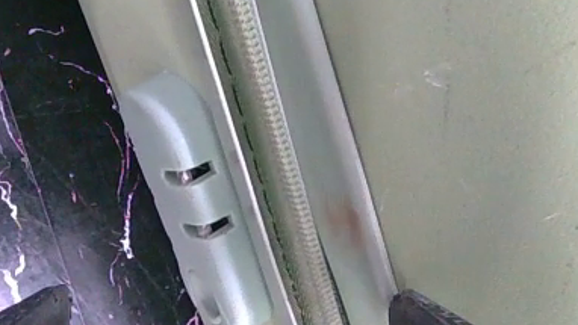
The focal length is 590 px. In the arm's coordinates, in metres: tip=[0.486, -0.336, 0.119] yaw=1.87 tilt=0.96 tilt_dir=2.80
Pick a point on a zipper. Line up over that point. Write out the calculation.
Zipper: pixel (262, 156)
Going straight down, the gripper lands at: (56, 239)
Gap right in the image: about 0.002 m
Gap up in the image: about 0.036 m
Image right, in the arm's axes = (cos(yaw), sin(yaw)) = (cos(1.87), sin(1.87)) = (-0.295, 0.956)
Image up, in the arm's axes = (-sin(yaw), cos(yaw)) = (-0.956, -0.295)
Move = gap right * image right + gap up * image up = 0.002 * (-0.295, 0.956) + 0.036 * (-0.956, -0.295) = (-0.035, -0.009) m
Goal = tip + move = (0.486, -0.336) + (-0.035, -0.009) = (0.451, -0.345) m
Length of the move = sqrt((-0.035)^2 + (-0.009)^2) = 0.036 m
Lined up before moving (within 0.02 m)? 0.036 >= 0.02, so no
